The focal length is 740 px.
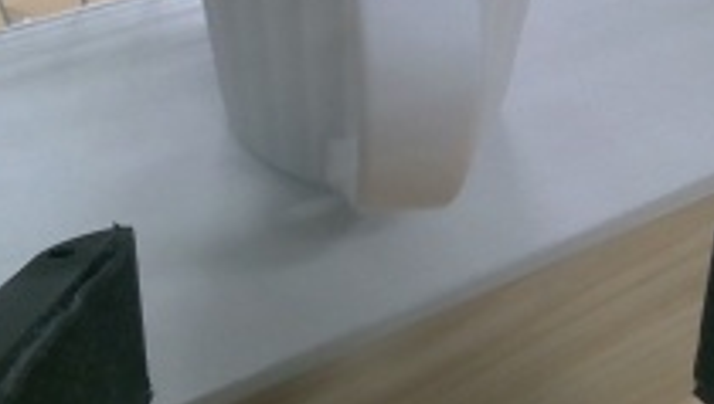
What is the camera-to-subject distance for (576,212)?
7.87 inches

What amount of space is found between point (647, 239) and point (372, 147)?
120mm

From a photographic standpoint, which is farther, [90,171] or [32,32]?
[32,32]

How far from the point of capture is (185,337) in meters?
0.17

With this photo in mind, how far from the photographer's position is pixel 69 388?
7.6cm

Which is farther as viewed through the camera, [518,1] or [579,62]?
[579,62]

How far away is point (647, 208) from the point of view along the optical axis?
207 mm

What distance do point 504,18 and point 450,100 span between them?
0.06m

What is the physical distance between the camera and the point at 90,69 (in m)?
0.23

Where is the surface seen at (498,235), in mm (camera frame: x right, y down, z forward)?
(37, 9, 194)

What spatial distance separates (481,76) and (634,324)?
105mm

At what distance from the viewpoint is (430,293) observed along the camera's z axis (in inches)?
7.16

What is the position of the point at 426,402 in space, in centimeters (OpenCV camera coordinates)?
(1.7, 4.9, 17.8)

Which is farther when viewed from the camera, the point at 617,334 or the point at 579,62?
the point at 579,62

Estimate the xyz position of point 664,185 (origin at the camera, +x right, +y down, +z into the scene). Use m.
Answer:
(0.087, -0.005, 0.209)

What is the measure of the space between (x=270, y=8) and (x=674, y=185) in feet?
0.41

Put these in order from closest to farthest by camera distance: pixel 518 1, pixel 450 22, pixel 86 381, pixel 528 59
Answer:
pixel 86 381 < pixel 450 22 < pixel 518 1 < pixel 528 59

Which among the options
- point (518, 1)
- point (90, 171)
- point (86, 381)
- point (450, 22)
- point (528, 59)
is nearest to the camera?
point (86, 381)

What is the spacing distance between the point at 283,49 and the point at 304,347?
0.07 meters

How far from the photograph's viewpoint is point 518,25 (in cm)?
18.6

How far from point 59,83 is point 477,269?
0.14 meters

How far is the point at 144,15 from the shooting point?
252mm

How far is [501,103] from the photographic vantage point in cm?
21.8
